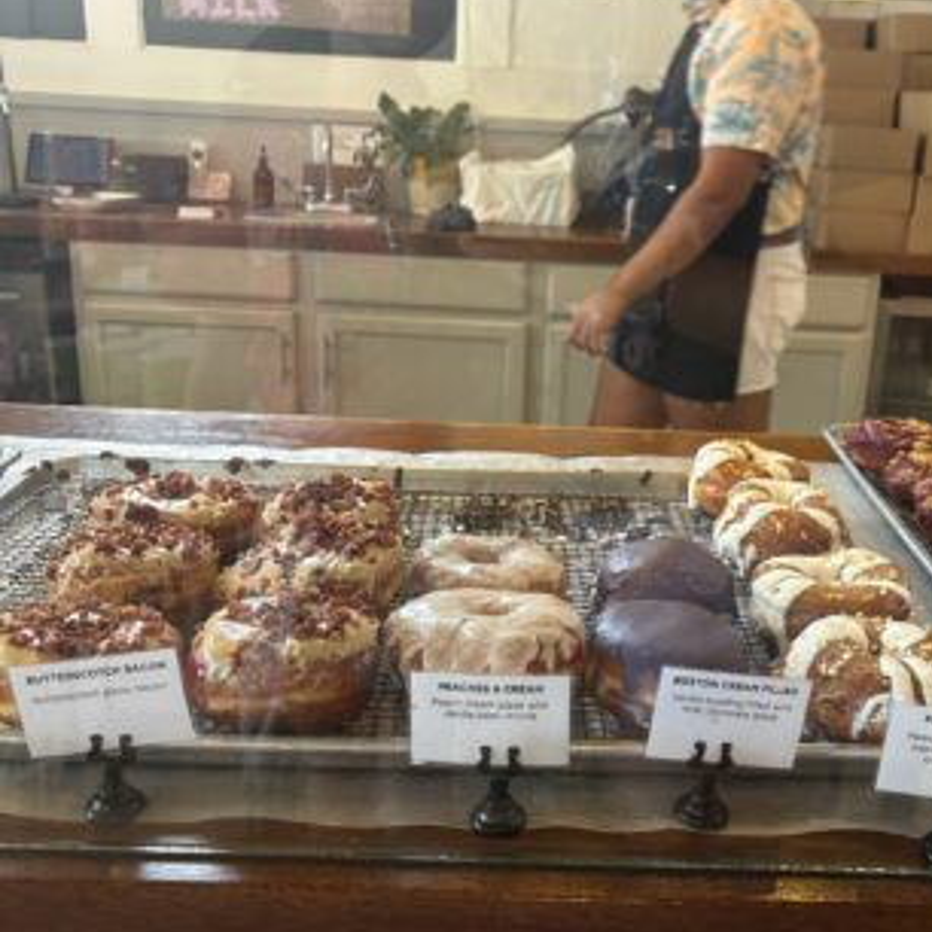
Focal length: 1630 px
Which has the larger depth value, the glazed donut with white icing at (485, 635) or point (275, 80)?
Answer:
point (275, 80)
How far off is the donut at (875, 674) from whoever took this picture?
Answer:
about 855 millimetres
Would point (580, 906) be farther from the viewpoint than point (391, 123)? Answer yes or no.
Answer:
no
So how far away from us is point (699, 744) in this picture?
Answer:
about 808 millimetres
